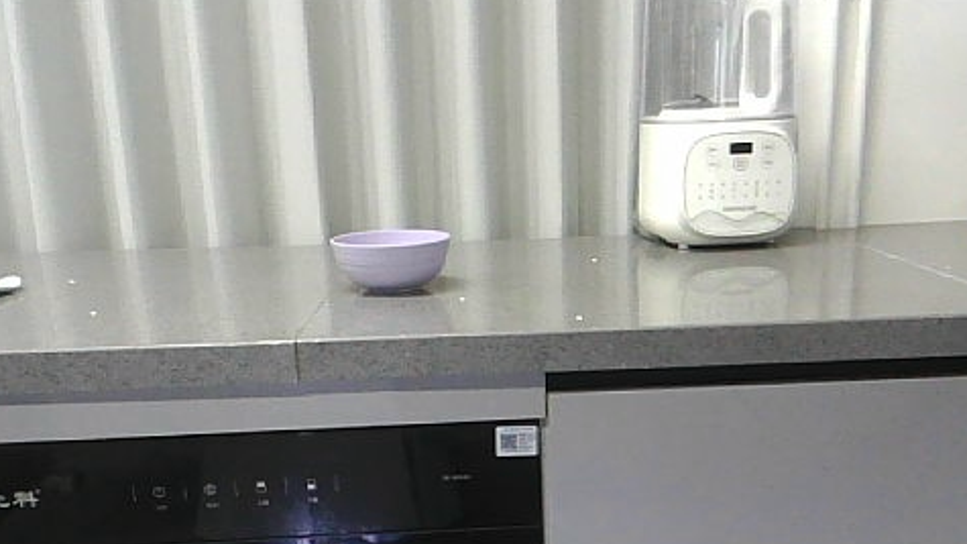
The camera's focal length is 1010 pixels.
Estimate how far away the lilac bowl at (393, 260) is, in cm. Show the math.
Real size ≈ 11.6 cm
Edges: (336, 260), (442, 260)
Size in pixels = 442 − 336 = 106 px
Distance from the camera = focal length × real size / size in pixels = 1010 × 11.6 / 106 = 110.5 cm
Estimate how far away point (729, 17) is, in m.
1.36
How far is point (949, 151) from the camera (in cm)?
155.0
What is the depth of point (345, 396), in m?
0.95
